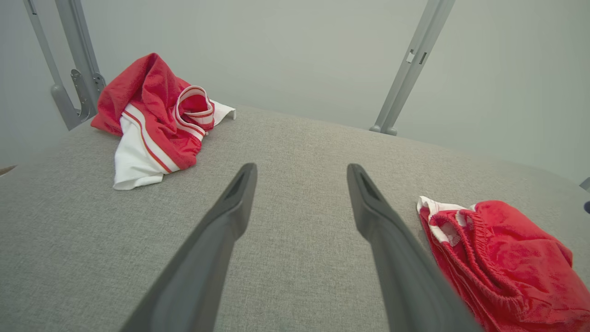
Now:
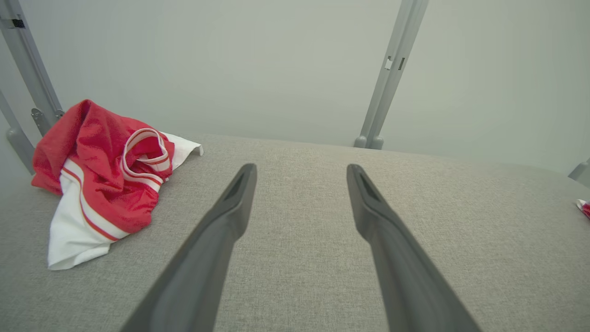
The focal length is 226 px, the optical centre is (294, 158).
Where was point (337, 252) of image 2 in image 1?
[350, 205]
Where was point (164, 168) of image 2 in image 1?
[208, 121]
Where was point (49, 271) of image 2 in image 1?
[112, 190]
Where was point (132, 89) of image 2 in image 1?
[166, 59]
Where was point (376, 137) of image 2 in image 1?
[390, 128]
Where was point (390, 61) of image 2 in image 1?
[412, 54]
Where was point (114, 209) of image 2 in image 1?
[171, 145]
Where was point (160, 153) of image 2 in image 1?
[205, 108]
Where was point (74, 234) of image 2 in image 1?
[137, 162]
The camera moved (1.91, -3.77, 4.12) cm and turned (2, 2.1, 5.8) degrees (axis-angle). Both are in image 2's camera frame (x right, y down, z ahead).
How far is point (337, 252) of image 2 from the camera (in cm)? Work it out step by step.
In image 1: (350, 205)
Lens distortion: small
Without the rotation = (350, 205) rotated by (-2, -2.1, -5.8) degrees = (347, 207)
Parallax in y = 207 - 252 = -45 px
Pixels from centre = 207 - 158 = 49 px
Depth = (focal length × move down - pixels from centre × move ahead) / parallax = (226 × (-3.77) - 49 × 4.12) / (-45) = (-852.02 - 201.88) / (-45) = -1053.9 / (-45) = 23.4 cm
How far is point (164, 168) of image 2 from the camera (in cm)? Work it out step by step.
In image 1: (208, 121)
Lens distortion: small
Without the rotation = (208, 121) rotated by (-2, -2.1, -5.8) degrees = (196, 138)
Parallax in x = 196 - 164 = 32 px
Pixels from centre = 196 - 294 = -98 px
Depth = (focal length × move right - pixels from centre × move ahead) / parallax = (226 × 1.91 - (-98) × 4.12) / 32 = (431.66 - (-403.76)) / 32 = 835.42 / 32 = 26.1 cm
